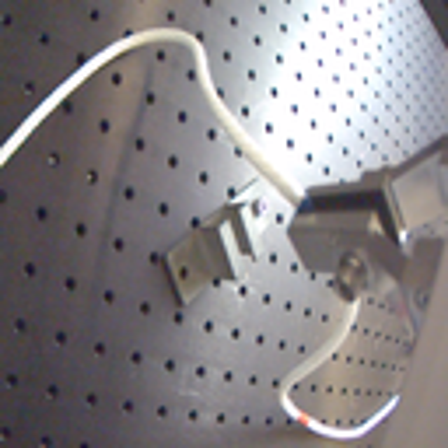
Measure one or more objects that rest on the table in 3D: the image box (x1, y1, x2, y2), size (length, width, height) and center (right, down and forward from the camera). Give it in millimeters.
- metal bracket: [164, 182, 270, 304]; [89, 41, 28]; [7, 12, 254] mm

